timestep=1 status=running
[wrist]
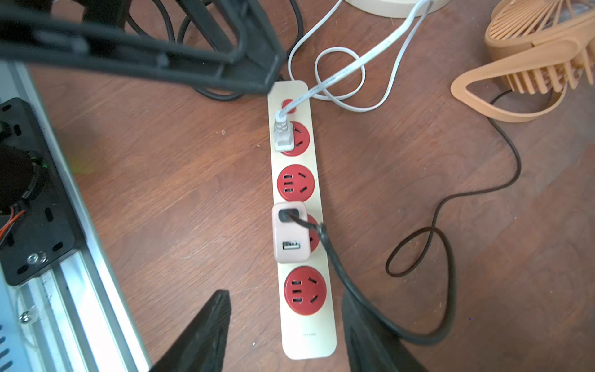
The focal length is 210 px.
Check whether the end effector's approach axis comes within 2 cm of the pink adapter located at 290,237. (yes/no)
Yes.
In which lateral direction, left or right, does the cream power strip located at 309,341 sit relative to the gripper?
My answer: right.
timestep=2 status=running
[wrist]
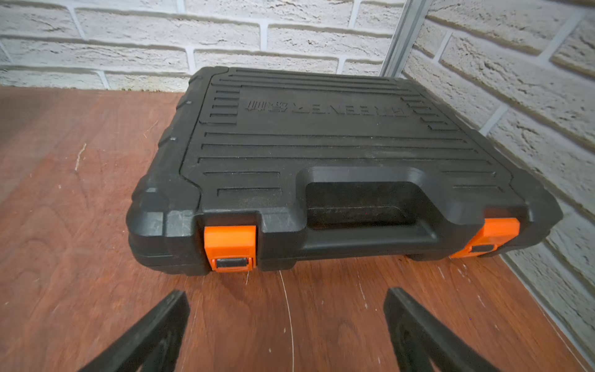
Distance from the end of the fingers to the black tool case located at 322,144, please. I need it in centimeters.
The black tool case located at 322,144 is 13.9 cm away.
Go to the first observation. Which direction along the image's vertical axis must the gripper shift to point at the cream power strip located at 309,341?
That's a move down.
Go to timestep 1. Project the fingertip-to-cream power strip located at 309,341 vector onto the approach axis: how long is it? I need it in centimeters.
3.7 cm forward.
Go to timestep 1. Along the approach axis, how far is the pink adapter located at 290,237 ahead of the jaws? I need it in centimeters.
About 5.3 cm.
